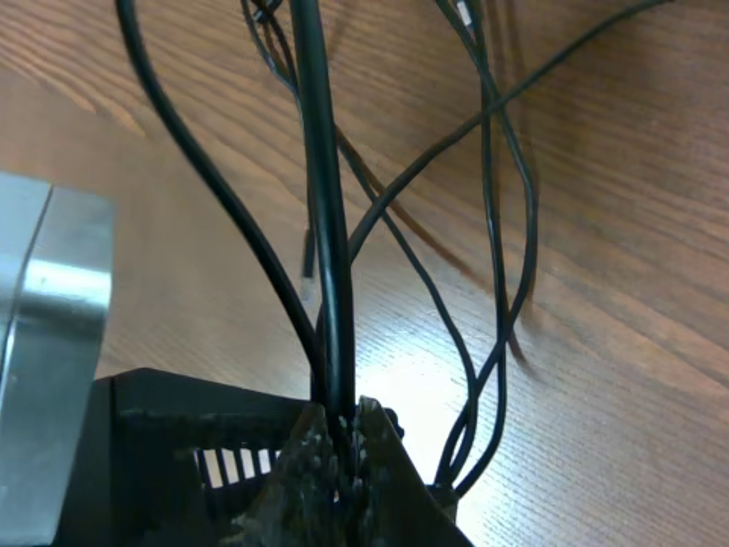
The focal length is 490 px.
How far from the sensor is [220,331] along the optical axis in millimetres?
365

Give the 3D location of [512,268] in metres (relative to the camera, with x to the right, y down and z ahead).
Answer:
(0.082, -0.003, 0.281)

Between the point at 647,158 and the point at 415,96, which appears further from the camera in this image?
the point at 415,96

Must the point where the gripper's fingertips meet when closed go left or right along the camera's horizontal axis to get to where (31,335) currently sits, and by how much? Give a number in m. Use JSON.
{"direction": "left", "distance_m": 0.036}

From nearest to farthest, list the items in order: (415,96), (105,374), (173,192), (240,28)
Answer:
(415,96)
(240,28)
(173,192)
(105,374)

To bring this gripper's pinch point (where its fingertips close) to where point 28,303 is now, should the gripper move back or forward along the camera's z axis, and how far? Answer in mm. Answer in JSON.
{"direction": "back", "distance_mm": 37}

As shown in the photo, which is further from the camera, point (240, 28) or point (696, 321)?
point (240, 28)

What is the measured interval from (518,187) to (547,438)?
0.464 feet

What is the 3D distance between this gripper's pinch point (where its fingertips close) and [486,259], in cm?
21.0

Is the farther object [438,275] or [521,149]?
[438,275]

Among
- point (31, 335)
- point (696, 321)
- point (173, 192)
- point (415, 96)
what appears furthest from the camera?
point (173, 192)

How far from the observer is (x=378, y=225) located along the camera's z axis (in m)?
0.31

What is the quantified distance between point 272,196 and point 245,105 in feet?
0.22

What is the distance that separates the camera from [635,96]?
251 millimetres

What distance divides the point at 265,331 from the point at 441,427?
13.7 centimetres

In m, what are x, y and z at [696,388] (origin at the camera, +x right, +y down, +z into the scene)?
(0.165, 0.057, 0.254)

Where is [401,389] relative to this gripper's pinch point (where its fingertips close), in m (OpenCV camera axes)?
(0.029, 0.039, 0.219)

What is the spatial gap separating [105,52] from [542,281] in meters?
0.37

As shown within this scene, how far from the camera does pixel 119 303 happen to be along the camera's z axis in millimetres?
404

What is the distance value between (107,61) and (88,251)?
1.311 ft

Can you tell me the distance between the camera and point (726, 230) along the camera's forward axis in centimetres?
24.3

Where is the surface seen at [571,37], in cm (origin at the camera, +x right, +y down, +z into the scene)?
(10.7, -12.2, 25.9)

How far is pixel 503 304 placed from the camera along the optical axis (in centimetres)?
28.5

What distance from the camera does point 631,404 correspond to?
26.6 centimetres

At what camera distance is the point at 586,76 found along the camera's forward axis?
25.9 cm

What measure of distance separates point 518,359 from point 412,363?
6.3 cm

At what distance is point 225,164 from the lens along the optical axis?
349mm
